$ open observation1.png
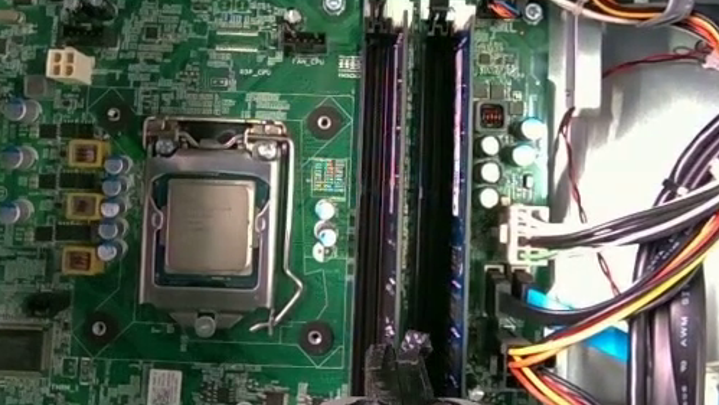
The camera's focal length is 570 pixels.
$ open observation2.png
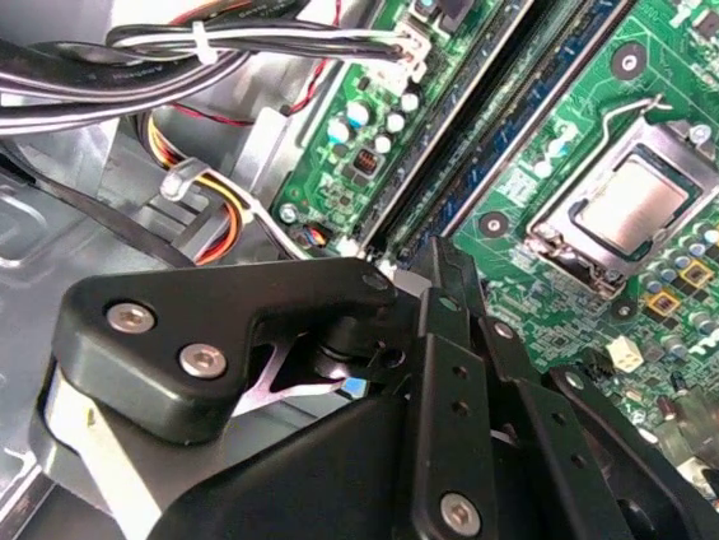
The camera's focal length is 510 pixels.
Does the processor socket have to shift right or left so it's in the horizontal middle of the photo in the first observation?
Right.
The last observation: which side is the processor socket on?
Right.
